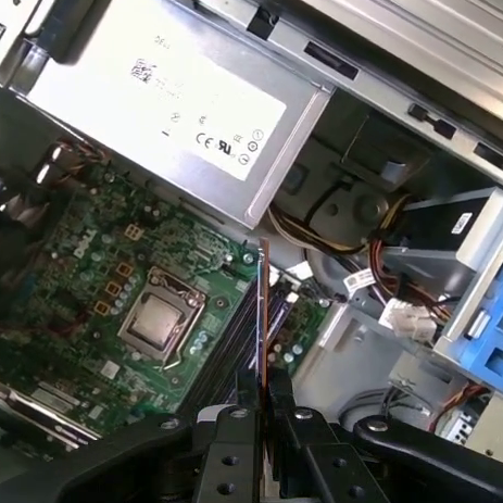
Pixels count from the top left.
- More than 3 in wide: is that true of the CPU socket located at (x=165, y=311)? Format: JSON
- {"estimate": false}
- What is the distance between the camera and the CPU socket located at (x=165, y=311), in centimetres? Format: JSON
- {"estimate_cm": 35}
